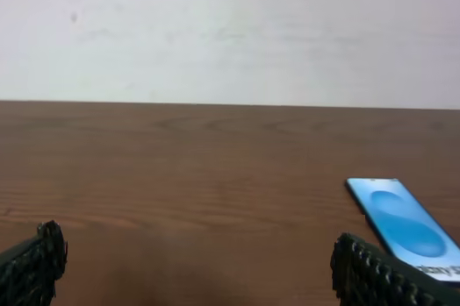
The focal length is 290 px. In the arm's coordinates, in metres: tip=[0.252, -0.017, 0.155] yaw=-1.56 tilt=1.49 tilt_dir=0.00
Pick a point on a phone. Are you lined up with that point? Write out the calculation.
Phone: pixel (412, 227)
Where the gripper would land if lowered straight down: below the image
Error right in the image ~ 0.247 m
Error up in the image ~ 0.162 m
Image right, in the arm's axes = (cos(yaw), sin(yaw)) = (cos(-1.56), sin(-1.56)) = (0.011, -1.000)
Image up, in the arm's axes = (-sin(yaw), cos(yaw)) = (1.000, 0.011)
Move = error right * image right + error up * image up = 0.247 * (0.011, -1.000) + 0.162 * (1.000, 0.011) = (0.165, -0.245) m
Goal = tip + move = (0.252, -0.017) + (0.165, -0.245) = (0.417, -0.262) m
Distance to move = sqrt(0.165**2 + (-0.245)**2) = 0.295 m
Lined up (within 0.02 m)? 0.295 >= 0.02, so no
